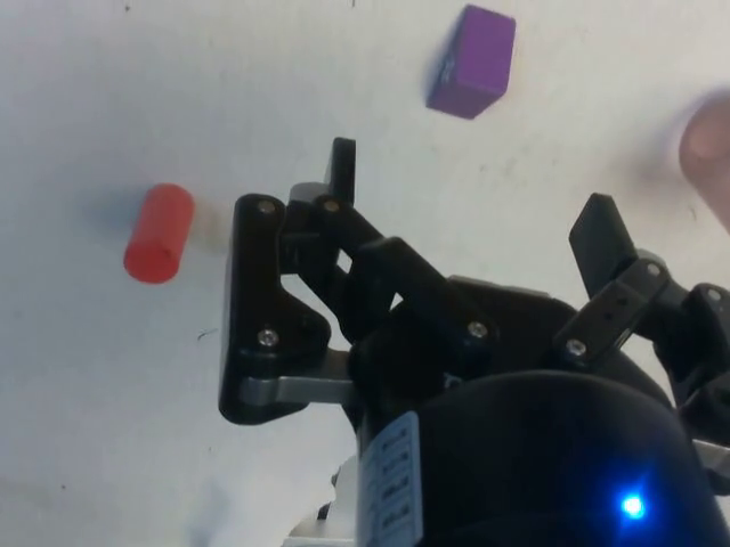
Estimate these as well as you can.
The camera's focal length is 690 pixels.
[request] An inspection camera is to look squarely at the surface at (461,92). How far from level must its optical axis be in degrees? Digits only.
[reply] 45
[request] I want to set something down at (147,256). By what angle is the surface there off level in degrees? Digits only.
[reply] 7
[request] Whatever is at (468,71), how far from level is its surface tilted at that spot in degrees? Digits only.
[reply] 44
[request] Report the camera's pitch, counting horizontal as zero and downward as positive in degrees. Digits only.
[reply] 52
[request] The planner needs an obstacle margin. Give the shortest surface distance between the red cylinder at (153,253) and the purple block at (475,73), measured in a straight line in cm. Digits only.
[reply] 14.6
